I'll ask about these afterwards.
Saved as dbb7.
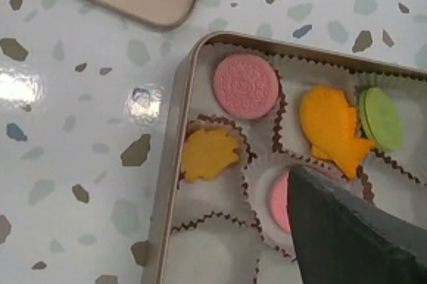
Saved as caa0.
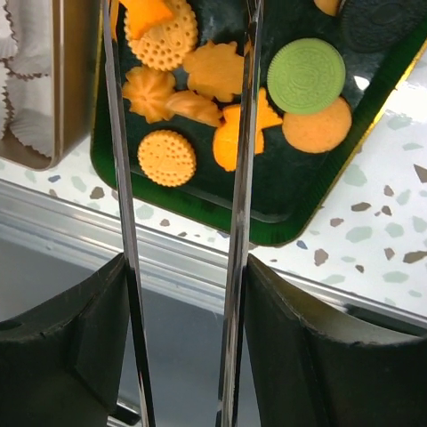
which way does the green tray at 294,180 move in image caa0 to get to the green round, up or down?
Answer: up
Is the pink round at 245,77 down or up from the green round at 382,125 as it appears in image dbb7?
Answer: up
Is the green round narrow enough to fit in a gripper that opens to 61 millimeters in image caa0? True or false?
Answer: True.
